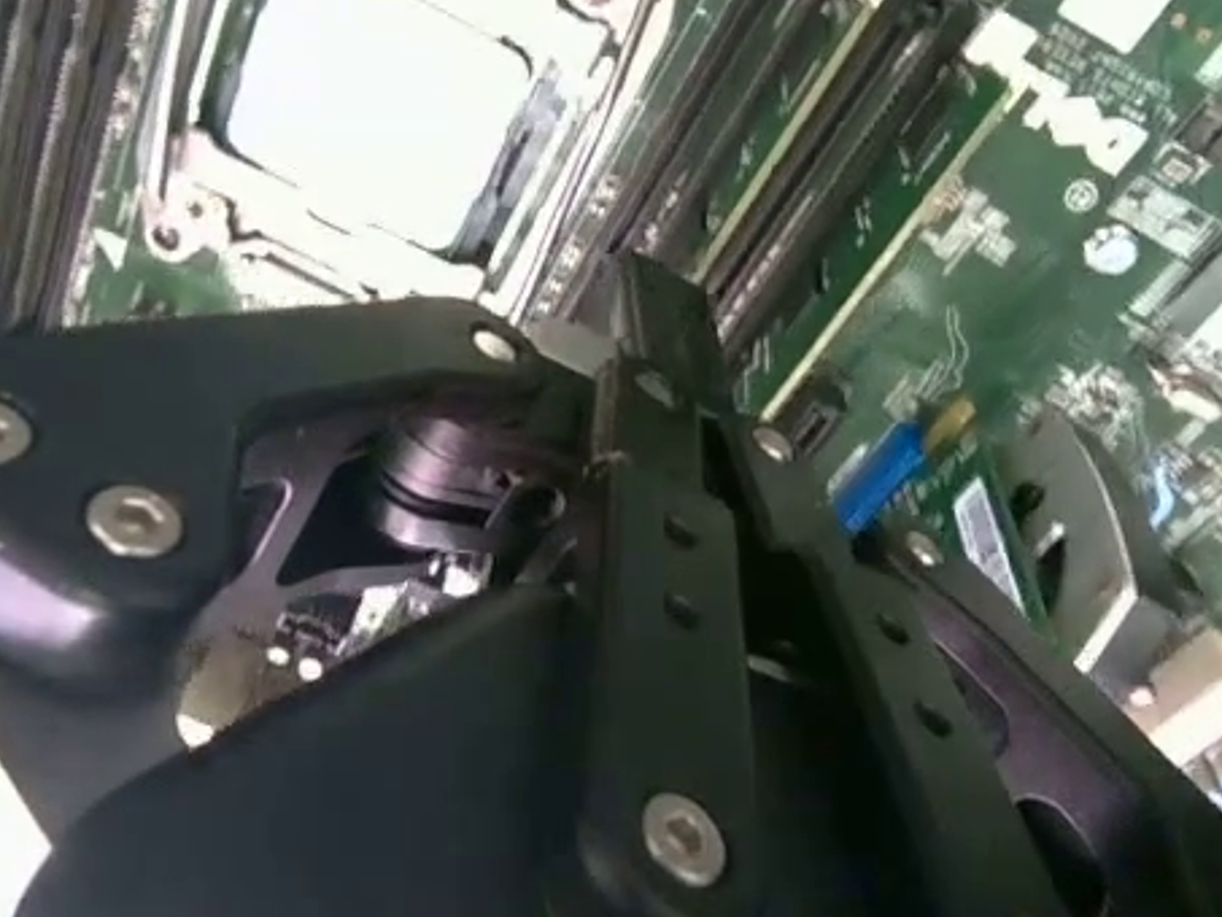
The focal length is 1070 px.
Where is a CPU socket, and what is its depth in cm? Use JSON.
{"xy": [411, 49], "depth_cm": 17.1}
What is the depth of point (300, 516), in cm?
10.1
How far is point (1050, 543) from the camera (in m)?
0.154
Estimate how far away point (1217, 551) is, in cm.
20.8
